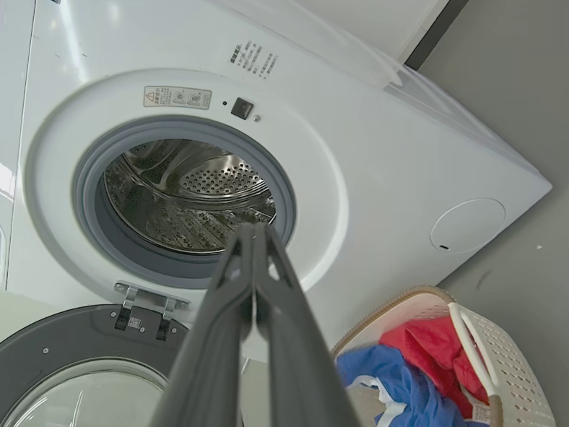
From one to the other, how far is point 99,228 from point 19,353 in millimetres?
225

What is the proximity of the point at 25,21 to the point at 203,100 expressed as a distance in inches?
7.98

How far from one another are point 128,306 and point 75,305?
0.374ft

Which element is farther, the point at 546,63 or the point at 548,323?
the point at 546,63

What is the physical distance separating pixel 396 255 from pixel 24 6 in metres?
0.592

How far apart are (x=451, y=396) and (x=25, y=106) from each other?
67.4 centimetres

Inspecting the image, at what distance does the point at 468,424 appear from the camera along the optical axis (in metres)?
0.470

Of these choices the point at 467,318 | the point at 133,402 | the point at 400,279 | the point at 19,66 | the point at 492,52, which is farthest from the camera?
the point at 492,52

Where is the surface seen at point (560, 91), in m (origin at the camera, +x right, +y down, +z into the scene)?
(0.455, -0.202, 0.620)

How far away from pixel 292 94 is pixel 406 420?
0.485 metres

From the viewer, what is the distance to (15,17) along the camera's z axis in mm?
342

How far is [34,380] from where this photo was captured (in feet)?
1.624

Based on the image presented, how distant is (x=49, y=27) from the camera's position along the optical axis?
0.349m

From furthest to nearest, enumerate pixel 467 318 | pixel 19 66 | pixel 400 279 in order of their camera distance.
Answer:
pixel 400 279 → pixel 467 318 → pixel 19 66

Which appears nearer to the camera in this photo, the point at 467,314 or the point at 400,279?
the point at 467,314

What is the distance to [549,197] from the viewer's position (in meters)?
0.575

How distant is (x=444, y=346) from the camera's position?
19.98 inches

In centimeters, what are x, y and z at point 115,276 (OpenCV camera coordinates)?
(-30.8, 11.4, 62.0)

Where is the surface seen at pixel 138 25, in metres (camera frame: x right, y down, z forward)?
(-0.152, -0.196, 0.355)

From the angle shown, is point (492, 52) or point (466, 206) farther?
point (492, 52)

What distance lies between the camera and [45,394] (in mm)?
492

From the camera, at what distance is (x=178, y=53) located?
1.232ft

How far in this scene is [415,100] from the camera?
475 mm
